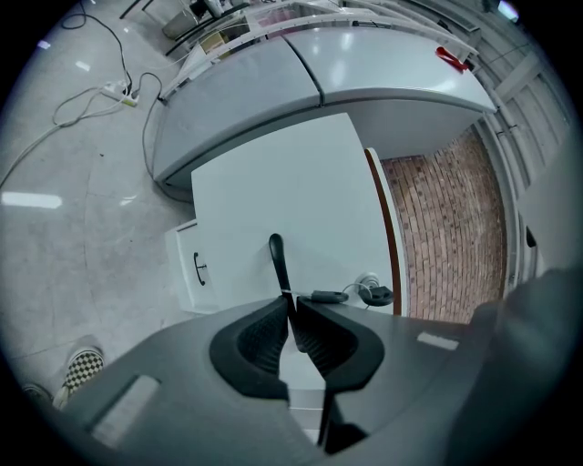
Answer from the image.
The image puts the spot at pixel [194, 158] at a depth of 387 millimetres.
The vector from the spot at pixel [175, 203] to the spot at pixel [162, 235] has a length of 166 millimetres.
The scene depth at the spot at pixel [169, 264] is 445 millimetres.
